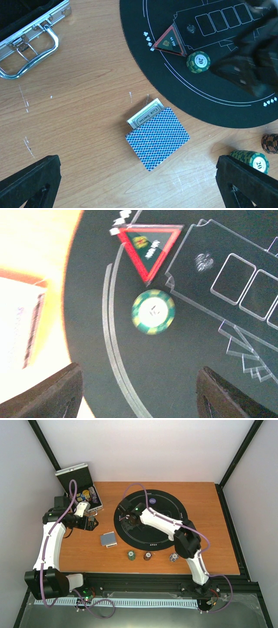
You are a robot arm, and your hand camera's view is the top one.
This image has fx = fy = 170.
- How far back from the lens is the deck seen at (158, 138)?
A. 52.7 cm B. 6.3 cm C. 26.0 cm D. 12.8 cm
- C
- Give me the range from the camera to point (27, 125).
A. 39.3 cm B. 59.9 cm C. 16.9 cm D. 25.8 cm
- D
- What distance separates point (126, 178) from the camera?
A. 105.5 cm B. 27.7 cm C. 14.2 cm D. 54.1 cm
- B
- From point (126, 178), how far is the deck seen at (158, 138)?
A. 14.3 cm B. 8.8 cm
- B
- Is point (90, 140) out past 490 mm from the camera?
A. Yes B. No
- B
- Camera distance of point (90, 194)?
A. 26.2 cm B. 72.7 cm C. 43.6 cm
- A
